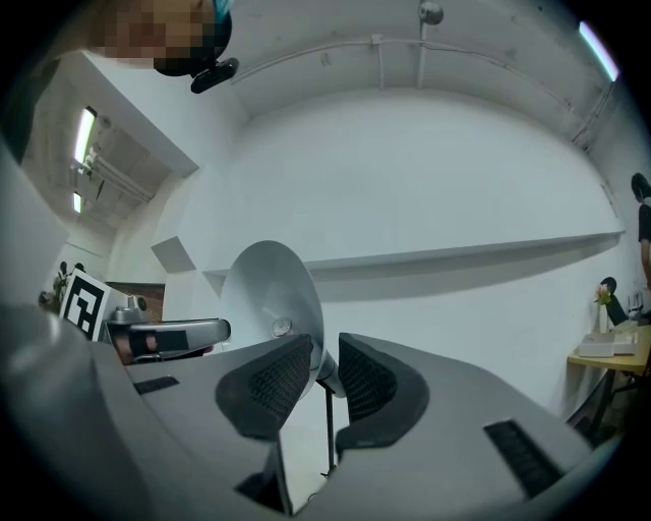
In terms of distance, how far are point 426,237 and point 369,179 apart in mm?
348

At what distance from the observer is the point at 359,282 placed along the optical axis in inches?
26.37

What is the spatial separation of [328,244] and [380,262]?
0.237 metres

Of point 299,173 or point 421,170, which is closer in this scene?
point 421,170

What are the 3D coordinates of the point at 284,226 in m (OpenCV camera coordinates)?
(-0.183, -0.140, 0.648)

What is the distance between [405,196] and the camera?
56.7cm

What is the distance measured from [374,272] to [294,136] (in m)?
0.995

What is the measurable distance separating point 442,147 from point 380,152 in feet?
1.194

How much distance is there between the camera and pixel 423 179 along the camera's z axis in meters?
0.572

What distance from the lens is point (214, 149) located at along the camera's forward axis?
838mm

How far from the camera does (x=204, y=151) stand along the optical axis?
2.519 feet

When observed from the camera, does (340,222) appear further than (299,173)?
No

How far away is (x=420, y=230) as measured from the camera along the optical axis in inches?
20.31

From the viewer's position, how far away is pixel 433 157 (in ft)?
1.948

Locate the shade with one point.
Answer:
(267, 295)

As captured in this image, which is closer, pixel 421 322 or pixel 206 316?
pixel 421 322

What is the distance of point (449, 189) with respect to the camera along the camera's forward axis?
53.3 centimetres

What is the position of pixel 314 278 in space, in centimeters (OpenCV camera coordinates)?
(-5.4, 9.3, 71.9)
